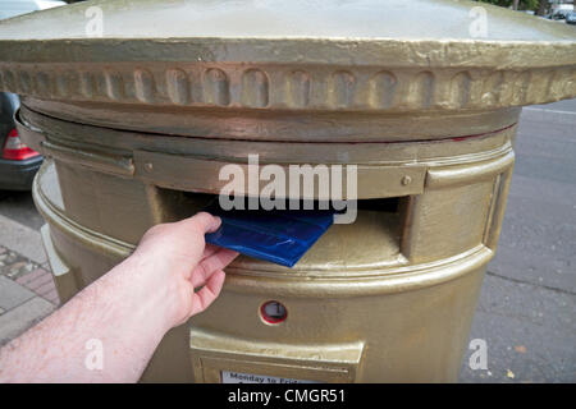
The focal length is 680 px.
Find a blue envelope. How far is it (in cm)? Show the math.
Position in the image: (270, 231)
Edge pixels: (206, 234), (324, 231)
Size in the image = sqrt((324 - 206)**2 + (234 - 231)**2) = 118 px
Actual size ~ 11.4 cm
Distance from the camera = focal length * actual size / size in the image = 680 * 11.4 / 118 = 65.7 cm
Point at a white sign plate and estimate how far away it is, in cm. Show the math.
Position in the image: (256, 378)
Edge pixels: (222, 376), (318, 382)
Size in the image = sqrt((318 - 222)**2 + (382 - 376)**2) = 96 px
Actual size ~ 10.2 cm
Distance from the camera = focal length * actual size / size in the image = 680 * 10.2 / 96 = 72.2 cm
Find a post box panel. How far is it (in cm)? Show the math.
Position in the image: (272, 359)
Edge pixels: (191, 355), (360, 364)
Size in the image = sqrt((360 - 191)**2 + (364 - 355)**2) = 169 px
Actual size ~ 17.1 cm
Distance from the camera = focal length * actual size / size in the image = 680 * 17.1 / 169 = 68.8 cm
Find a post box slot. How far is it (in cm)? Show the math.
Position in the image: (332, 244)
Edge pixels: (163, 214), (398, 242)
Size in the image = sqrt((398 - 163)**2 + (242 - 214)**2) = 237 px
Actual size ~ 24.0 cm
Distance from the camera = focal length * actual size / size in the image = 680 * 24.0 / 237 = 68.9 cm
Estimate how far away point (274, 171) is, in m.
0.60
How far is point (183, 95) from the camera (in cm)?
55.2
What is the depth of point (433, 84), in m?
0.55
